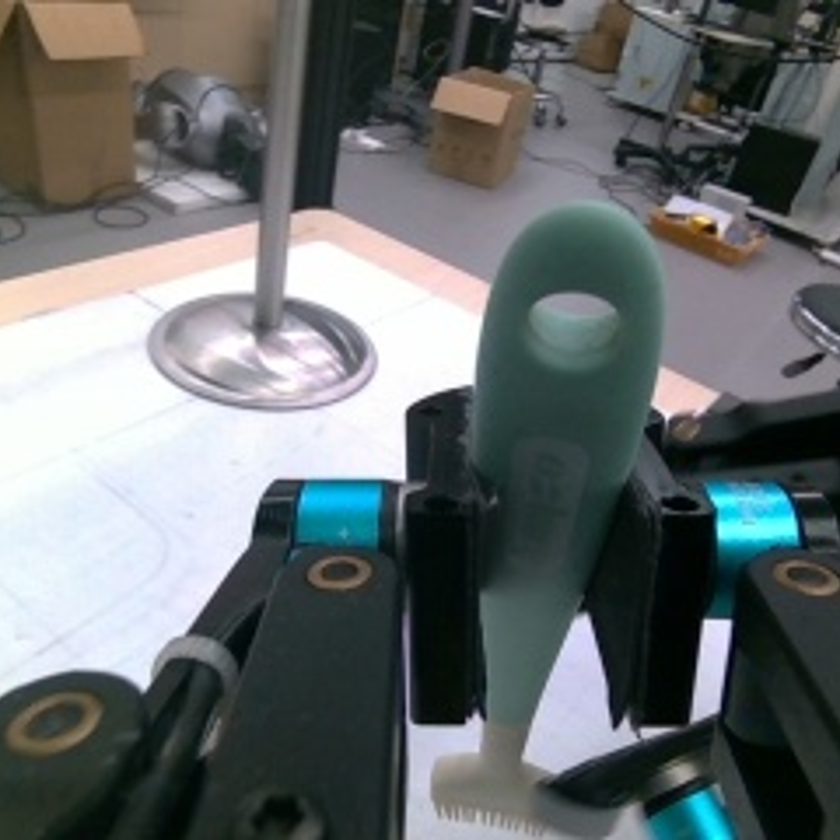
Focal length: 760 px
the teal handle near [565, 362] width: 18 millimeters
